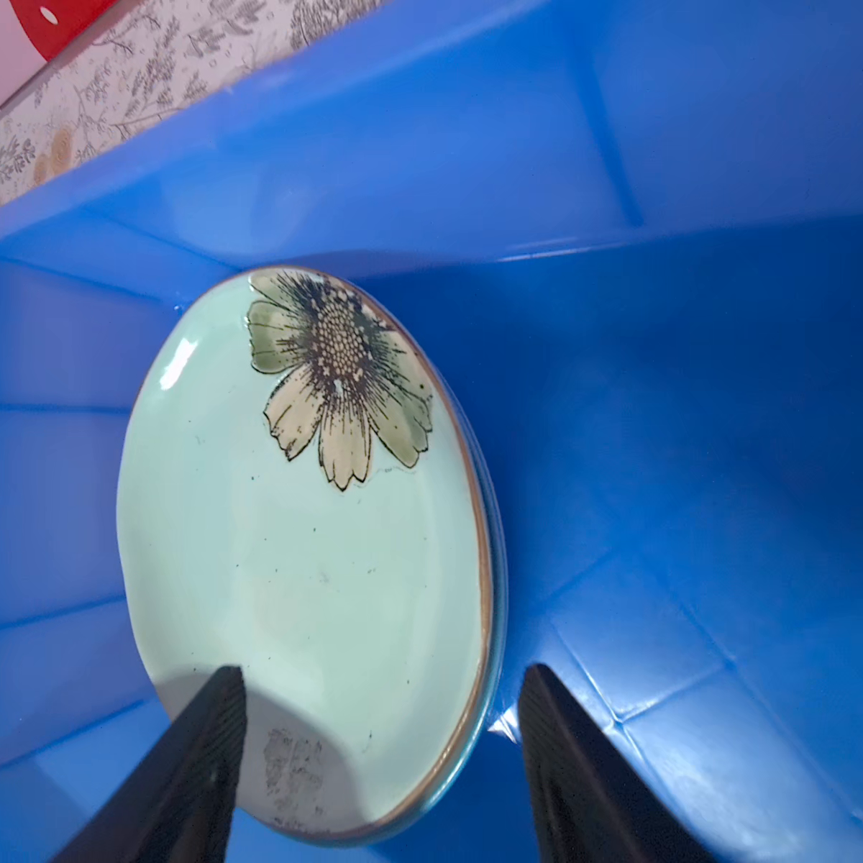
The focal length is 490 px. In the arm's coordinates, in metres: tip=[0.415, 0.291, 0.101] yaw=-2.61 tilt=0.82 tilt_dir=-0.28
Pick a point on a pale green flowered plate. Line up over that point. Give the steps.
Pale green flowered plate: at (298, 559)
Going straight down, the gripper lands at: (479, 632)
Gap right in the picture ≈ -0.081 m
Gap up in the picture ≈ 0.008 m
Picture right, in the arm's axes = (cos(yaw), sin(yaw)) = (cos(-2.61), sin(-2.61)) = (-0.862, -0.507)
Picture up, in the arm's axes = (-sin(yaw), cos(yaw)) = (0.507, -0.862)
Move = gap right × picture right + gap up × picture up = -0.081 × (-0.862, -0.507) + 0.008 × (0.507, -0.862) = (0.074, 0.034) m
Target = tip + move = (0.415, 0.291) + (0.074, 0.034) = (0.489, 0.325) m
Length of the move = √(0.074² + 0.034²) = 0.081 m
Lined up to begin with (within 0.02 m)? 0.081 ≥ 0.02, so no
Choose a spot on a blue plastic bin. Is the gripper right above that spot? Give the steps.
Blue plastic bin: at (747, 448)
Going straight down, the gripper lands at: (479, 632)
Gap right in the picture ≈ 0.062 m
Gap up in the picture ≈ 0.046 m
Picture right, in the arm's axes = (cos(yaw), sin(yaw)) = (cos(-2.61), sin(-2.61)) = (-0.862, -0.507)
Picture up, in the arm's axes = (-sin(yaw), cos(yaw)) = (0.507, -0.862)
Move = gap right × picture right + gap up × picture up = 0.062 × (-0.862, -0.507) + 0.046 × (0.507, -0.862) = (-0.030, -0.071) m
Target = tip + move = (0.415, 0.291) + (-0.030, -0.071) = (0.385, 0.220) m
Length of the move = √((-0.030)² + (-0.071)²) = 0.077 m
Lined up (within 0.02 m)? 0.077 ≥ 0.02, so no
